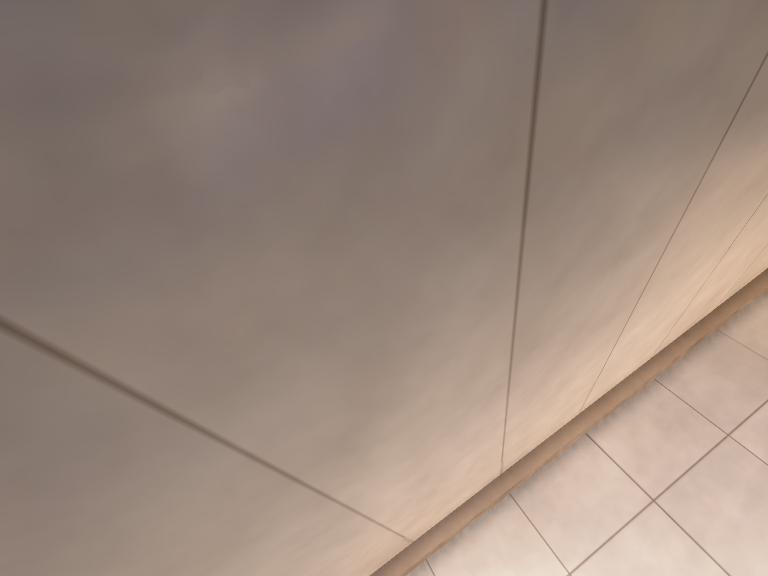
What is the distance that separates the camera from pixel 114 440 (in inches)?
8.47

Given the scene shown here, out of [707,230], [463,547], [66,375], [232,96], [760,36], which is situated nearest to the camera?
[232,96]

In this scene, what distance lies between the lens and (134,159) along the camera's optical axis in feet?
0.448

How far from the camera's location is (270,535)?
42.4 centimetres

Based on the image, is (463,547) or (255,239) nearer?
(255,239)

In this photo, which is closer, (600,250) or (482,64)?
(482,64)

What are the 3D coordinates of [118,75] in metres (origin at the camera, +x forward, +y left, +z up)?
(0.120, 0.092, 0.074)

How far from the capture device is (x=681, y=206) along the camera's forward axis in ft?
1.491

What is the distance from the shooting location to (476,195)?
0.809 ft

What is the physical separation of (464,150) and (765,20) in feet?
1.052

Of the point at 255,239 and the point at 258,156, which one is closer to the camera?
the point at 258,156

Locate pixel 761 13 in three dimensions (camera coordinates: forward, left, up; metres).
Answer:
(0.287, -0.313, 0.228)

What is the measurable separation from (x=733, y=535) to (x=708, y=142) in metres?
1.036

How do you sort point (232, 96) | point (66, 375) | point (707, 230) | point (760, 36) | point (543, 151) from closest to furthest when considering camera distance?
point (232, 96) < point (66, 375) < point (543, 151) < point (760, 36) < point (707, 230)

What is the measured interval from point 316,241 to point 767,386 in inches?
58.47

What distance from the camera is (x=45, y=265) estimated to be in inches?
5.61

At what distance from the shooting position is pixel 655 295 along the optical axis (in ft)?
2.161

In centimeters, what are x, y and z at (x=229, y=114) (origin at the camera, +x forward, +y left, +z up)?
(14.3, 6.4, 7.2)

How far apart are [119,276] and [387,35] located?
164 mm

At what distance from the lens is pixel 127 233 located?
15.1 cm

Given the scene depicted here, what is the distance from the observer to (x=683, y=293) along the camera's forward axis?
0.769 meters

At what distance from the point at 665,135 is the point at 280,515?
568 millimetres

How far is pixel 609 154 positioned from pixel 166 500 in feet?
1.533
